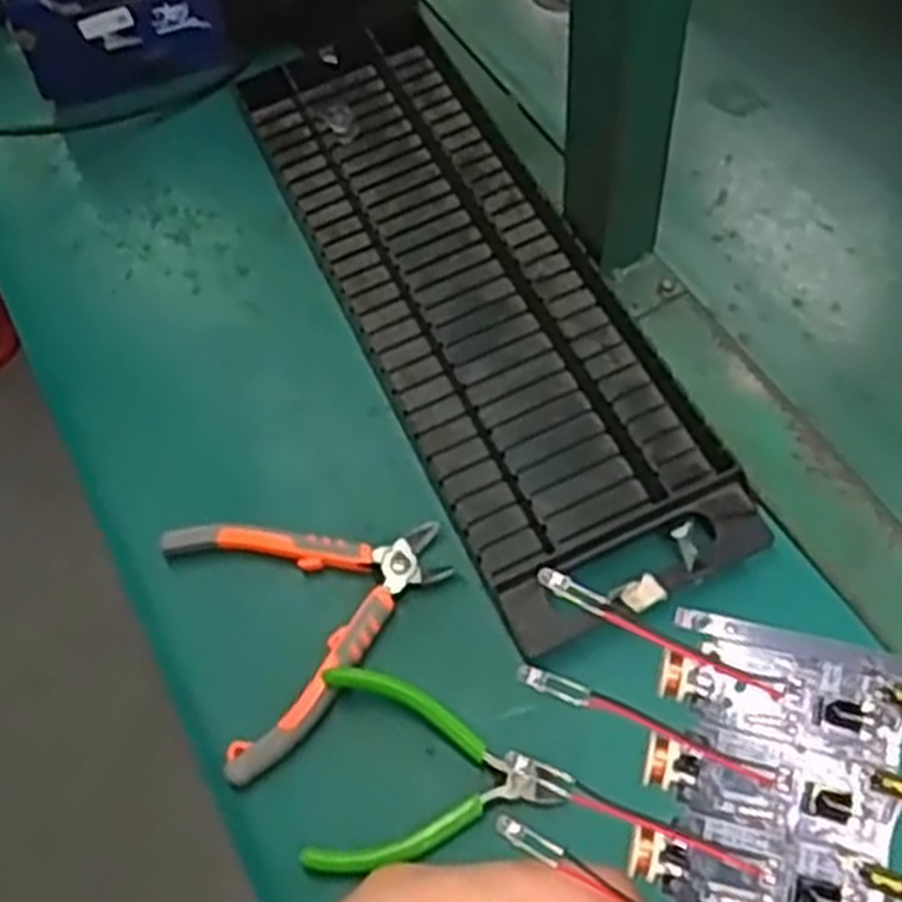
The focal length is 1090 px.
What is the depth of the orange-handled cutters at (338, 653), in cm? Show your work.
Edges: (161, 535), (437, 535)
Physical size ≈ 13.9 cm
Apparent size = 437 - 161 = 276 px
Depth = focal length × physical size / apparent size = 1090 × 13.9 / 276 = 54.9 cm
